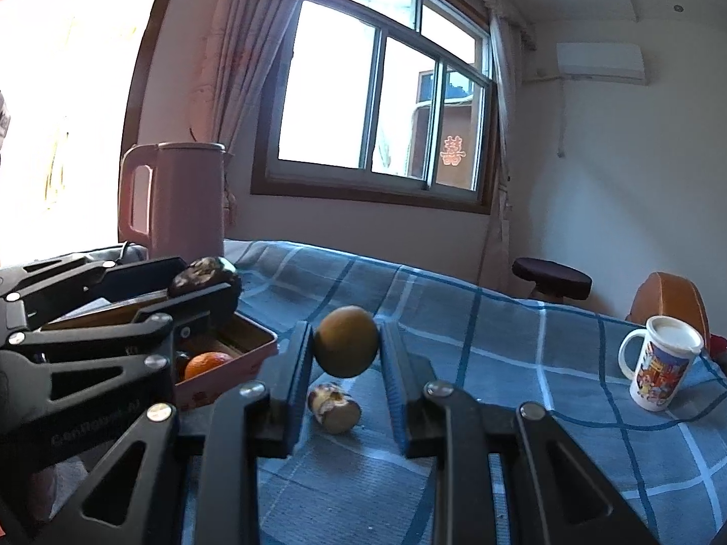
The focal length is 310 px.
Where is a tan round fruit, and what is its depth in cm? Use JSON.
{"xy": [345, 347], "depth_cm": 11.1}
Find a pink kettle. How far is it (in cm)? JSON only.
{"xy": [184, 201], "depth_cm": 42.8}
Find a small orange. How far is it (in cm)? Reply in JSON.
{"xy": [201, 363], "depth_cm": 20.8}
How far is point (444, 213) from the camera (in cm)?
197.0
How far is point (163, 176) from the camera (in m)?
0.412
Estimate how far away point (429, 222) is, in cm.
189.9
